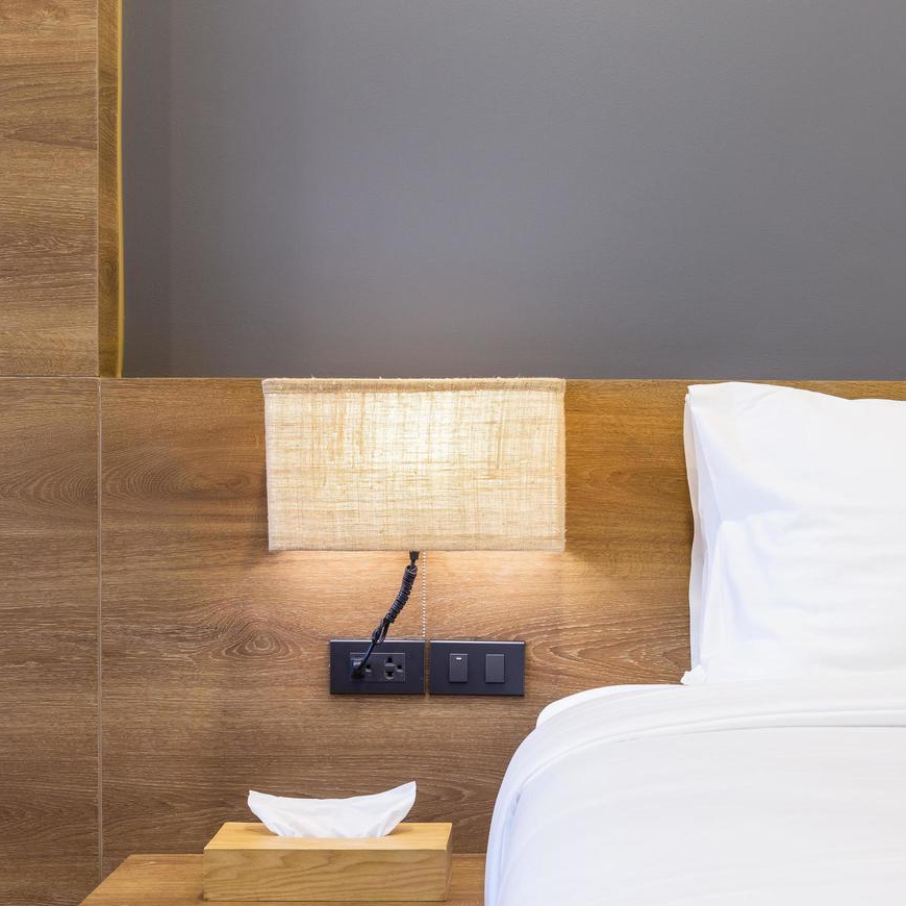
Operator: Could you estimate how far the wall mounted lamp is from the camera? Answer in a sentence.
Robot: The range from the camera to the wall mounted lamp is 1.83 metres.
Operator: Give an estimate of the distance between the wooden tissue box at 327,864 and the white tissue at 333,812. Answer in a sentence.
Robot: Taking depth into account, the wooden tissue box at 327,864 and the white tissue at 333,812 are 0.09 metres apart.
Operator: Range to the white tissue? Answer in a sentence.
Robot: In this image, the depth of the white tissue is roughly 1.77 metres.
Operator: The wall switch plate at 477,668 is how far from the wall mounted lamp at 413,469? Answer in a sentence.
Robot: The actual distance between the wall mounted lamp at 413,469 and the wall switch plate at 477,668 is close to 0.29 metres.
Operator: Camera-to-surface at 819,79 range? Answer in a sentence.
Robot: The distance from the camera to the surface at 819,79 comes out to 2.09 metres.
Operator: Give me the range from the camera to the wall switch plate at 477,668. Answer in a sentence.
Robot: The wall switch plate at 477,668 sits 1.95 metres from the camera.
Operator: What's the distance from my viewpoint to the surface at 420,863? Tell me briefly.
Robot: The camera depth at the surface at 420,863 is 1.70 metres.
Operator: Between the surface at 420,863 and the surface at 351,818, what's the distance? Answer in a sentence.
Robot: The vector from the surface at 420,863 to the surface at 351,818 has a length of 0.11 metres.
